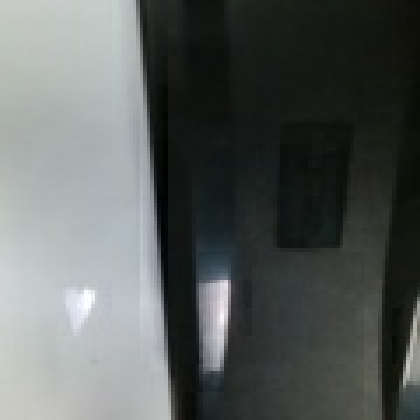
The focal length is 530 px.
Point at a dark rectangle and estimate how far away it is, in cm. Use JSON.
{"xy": [313, 155], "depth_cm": 7.6}
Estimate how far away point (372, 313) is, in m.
0.09
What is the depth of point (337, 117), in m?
0.07
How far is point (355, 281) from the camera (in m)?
0.09
